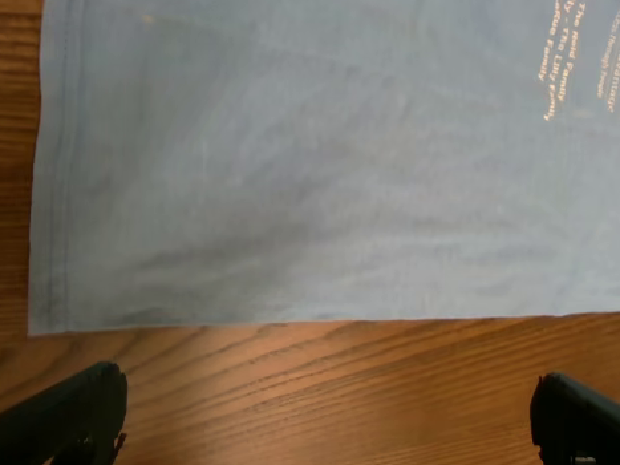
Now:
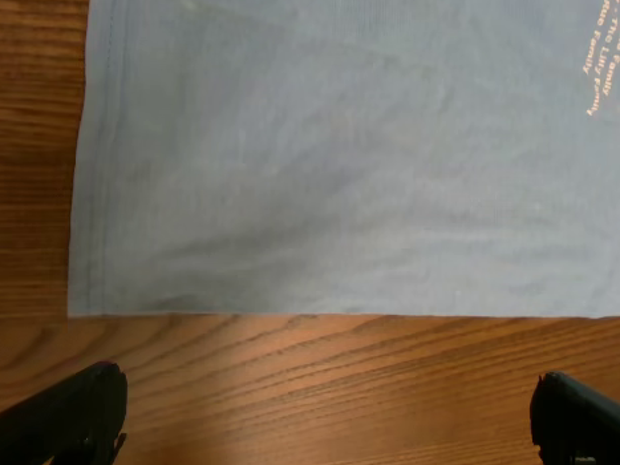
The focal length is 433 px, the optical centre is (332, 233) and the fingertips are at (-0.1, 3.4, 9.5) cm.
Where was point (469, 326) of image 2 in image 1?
[439, 328]
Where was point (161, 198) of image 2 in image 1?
[123, 212]
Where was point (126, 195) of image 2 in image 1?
[87, 210]
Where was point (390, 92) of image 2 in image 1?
[352, 101]
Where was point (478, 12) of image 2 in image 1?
[435, 23]
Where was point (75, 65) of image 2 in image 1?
[29, 80]
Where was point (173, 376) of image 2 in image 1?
[142, 391]
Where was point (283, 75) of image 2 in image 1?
[244, 86]
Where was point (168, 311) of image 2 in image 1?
[134, 325]
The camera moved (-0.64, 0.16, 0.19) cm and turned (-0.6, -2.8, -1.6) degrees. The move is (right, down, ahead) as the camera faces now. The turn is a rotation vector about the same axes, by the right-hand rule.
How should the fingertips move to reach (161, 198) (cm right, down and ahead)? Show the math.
Same point in image 1: (123, 212)
Lens distortion: small
With the camera's turn undone = (123, 212) rotated by (0.6, 2.8, 1.6) degrees = (149, 203)
Parallax in x = 149 - 161 = -12 px
Pixels from centre = 149 - 332 = -183 px
Depth = (focal length * move right - pixels from centre * move ahead) / parallax = (433 * (-0.64) - (-183) * 0.19) / (-12) = (-277.12 - (-34.77)) / (-12) = -242.35 / (-12) = 20.2 cm
Right of the camera = (x - centre x) * depth / focal length = (161 - 332) * 20.2 / 433 = -8.0 cm
Down from the camera = (y - centre y) * depth / focal length = (198 - 233) * 20.2 / 433 = -1.6 cm
Offset = (right, down, depth) - fingertips = (-8.0, -1.6, 20.2) - (-0.1, 3.4, 9.5) = (-7.9, -5.0, 10.7) cm
Between the fingers? no
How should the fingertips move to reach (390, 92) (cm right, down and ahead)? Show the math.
Same point in image 1: (352, 101)
Lens distortion: small
With the camera's turn undone = (352, 101) rotated by (0.6, 2.8, 1.6) degrees = (377, 96)
Parallax in x = 377 - 390 = -13 px
Pixels from centre = 377 - 332 = 45 px
Depth = (focal length * move right - pixels from centre * move ahead) / parallax = (433 * (-0.64) - 45 * 0.19) / (-13) = (-277.12 - 8.55) / (-13) = -285.67 / (-13) = 22.0 cm
Right of the camera = (x - centre x) * depth / focal length = (390 - 332) * 22.0 / 433 = 2.9 cm
Down from the camera = (y - centre y) * depth / focal length = (92 - 233) * 22.0 / 433 = -7.2 cm
Offset = (right, down, depth) - fingertips = (2.9, -7.2, 22.0) - (-0.1, 3.4, 9.5) = (3.0, -10.6, 12.5) cm
Between the fingers? no
